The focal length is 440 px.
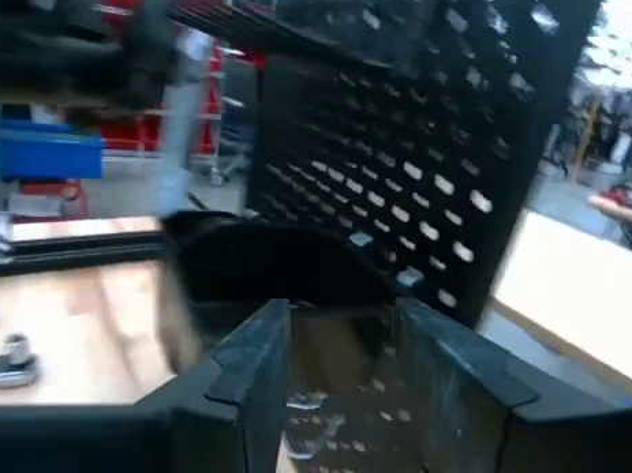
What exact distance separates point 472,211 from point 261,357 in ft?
0.587

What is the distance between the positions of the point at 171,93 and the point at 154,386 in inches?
11.58

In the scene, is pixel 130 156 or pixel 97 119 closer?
pixel 97 119

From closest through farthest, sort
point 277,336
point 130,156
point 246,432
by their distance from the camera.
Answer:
point 246,432, point 277,336, point 130,156

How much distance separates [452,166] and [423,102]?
0.043 meters

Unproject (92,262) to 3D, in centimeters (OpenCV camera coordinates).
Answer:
(-34.0, 3.9, 65.3)

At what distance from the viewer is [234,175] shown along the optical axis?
160.52 inches

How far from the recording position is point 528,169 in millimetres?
204

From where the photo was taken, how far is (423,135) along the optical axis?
0.821 feet

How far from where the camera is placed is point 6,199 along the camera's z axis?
223.5cm

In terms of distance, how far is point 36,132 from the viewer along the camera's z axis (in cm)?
224.8

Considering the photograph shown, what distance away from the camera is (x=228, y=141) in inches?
153.22

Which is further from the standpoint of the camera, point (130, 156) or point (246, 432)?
point (130, 156)

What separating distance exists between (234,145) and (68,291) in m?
3.499

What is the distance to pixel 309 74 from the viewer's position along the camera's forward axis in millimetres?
345

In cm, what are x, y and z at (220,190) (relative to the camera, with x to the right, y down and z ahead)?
(-81.1, -39.1, 370.4)

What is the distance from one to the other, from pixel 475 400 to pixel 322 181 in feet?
0.881

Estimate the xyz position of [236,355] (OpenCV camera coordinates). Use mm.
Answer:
(-13, 20, 74)

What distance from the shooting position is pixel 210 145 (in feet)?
12.395

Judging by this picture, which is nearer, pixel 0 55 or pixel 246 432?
pixel 246 432

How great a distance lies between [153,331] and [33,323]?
0.453 feet

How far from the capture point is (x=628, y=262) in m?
1.214

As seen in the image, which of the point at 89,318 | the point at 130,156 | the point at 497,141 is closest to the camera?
the point at 497,141
